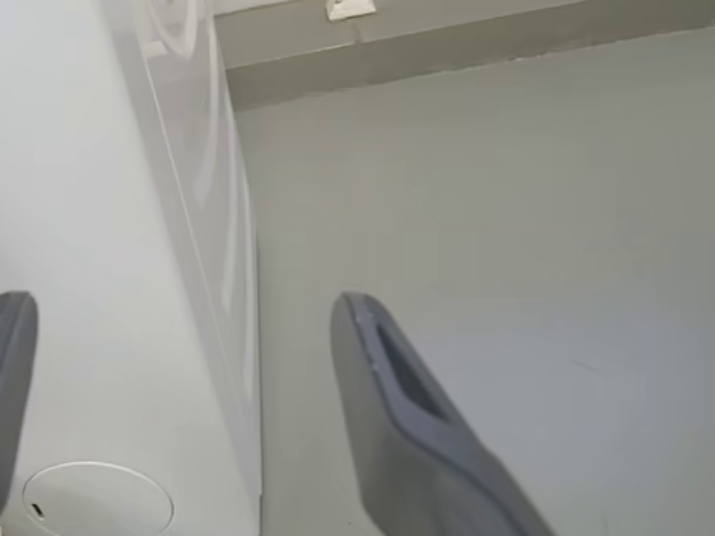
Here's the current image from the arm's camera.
<question>Which is further into the scene, the surface at x=364, y=5 or the surface at x=229, y=423? Answer in JSON.</question>
<answer>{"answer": "surface at x=364, y=5"}</answer>
<question>Where along the depth axis is the surface at x=261, y=409, counting from the camera? (Unit: m) A rough figure will do. Answer in JSON.</question>
<answer>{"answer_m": 0.64}</answer>
<question>distance from camera to the surface at x=67, y=129? (Unit: m) A rough figure will do. Answer in JSON.</question>
<answer>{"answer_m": 0.32}</answer>
<question>Camera-to-surface at x=430, y=115 range? (Unit: m) A rough figure will do. Answer in JSON.</question>
<answer>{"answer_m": 1.02}</answer>
<question>The surface at x=664, y=105 is it farther from camera than the surface at x=149, y=188? Answer in JSON.</question>
<answer>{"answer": true}</answer>
<question>How long would a straight line from the surface at x=430, y=115 to the surface at x=149, y=188 be? (Unit: m) A rough figure will do. Answer in JSON.</question>
<answer>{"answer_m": 0.72}</answer>
